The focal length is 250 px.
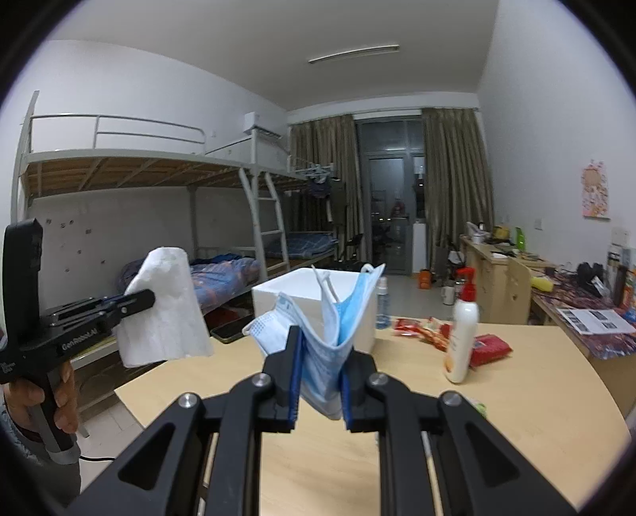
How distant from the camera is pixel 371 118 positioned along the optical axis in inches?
131.02

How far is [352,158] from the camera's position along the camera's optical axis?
139.65 inches

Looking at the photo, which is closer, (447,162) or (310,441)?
(310,441)

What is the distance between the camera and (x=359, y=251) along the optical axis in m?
3.673

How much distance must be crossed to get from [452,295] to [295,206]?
2942 millimetres

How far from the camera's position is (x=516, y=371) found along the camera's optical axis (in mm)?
316

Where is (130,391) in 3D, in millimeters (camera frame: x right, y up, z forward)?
(-343, -221, 305)

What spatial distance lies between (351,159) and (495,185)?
2.233 m

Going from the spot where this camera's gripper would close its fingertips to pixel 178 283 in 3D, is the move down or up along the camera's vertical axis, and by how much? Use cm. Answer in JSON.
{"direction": "up", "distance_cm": 2.2}

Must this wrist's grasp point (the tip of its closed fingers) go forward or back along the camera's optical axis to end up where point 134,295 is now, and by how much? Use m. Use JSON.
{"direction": "forward", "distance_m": 0.059}

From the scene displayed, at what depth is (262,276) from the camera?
192.2 centimetres

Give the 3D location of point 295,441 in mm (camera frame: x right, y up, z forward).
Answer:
(-29, -220, 258)

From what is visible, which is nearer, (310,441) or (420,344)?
(310,441)

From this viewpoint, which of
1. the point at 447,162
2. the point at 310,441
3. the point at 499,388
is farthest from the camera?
the point at 447,162

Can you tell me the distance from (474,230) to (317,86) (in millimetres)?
3043

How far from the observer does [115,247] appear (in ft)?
5.335

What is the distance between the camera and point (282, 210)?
13.187 ft

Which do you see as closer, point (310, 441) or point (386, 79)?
point (310, 441)

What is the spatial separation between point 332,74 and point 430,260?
3.071 meters

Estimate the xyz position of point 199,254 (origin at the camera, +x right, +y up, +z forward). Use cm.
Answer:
(-135.4, 18.2, 255.3)

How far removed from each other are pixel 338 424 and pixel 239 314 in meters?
1.961

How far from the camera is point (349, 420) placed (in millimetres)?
66

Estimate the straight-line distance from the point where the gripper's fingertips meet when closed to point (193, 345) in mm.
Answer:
180

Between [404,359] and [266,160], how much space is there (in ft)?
12.321

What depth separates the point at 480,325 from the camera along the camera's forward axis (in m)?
0.519

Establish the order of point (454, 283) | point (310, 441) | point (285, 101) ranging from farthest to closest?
point (285, 101), point (454, 283), point (310, 441)

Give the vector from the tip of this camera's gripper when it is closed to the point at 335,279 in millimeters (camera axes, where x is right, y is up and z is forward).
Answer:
(31, 19, 339)
